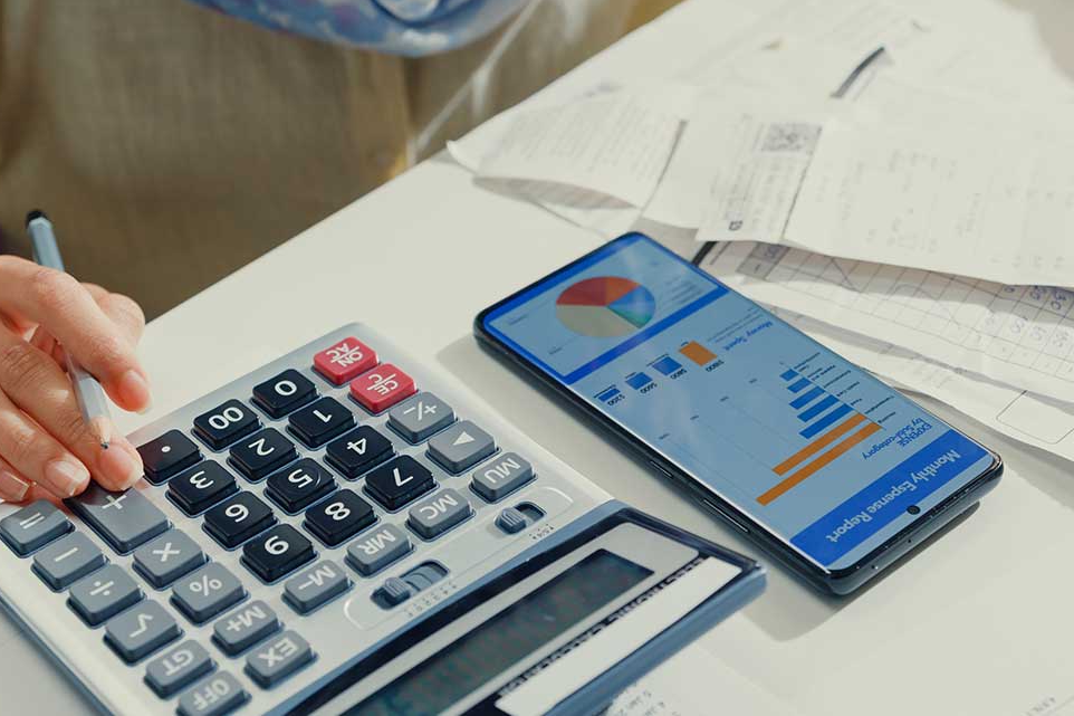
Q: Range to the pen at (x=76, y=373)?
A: I'd say 61.0 centimeters.
